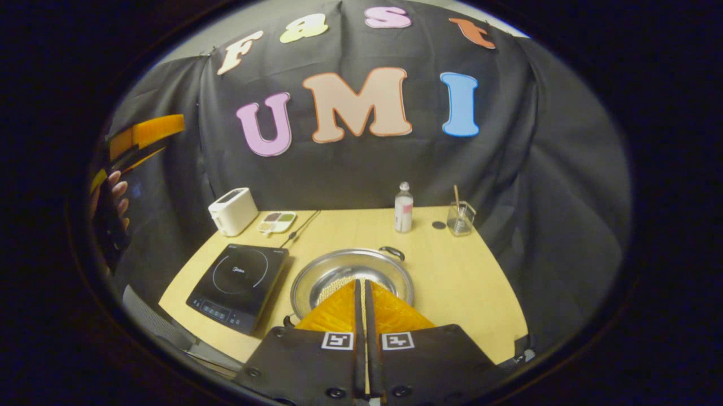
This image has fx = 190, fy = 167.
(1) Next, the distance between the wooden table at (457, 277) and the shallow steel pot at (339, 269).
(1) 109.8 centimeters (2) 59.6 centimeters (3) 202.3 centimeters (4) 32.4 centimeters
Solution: 4
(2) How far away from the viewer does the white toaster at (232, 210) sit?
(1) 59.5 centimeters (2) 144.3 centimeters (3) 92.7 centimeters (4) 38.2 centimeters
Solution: 1
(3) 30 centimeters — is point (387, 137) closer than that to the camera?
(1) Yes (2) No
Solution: 2
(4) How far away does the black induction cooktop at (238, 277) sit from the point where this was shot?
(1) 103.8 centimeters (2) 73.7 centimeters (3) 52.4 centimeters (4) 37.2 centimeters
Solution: 4
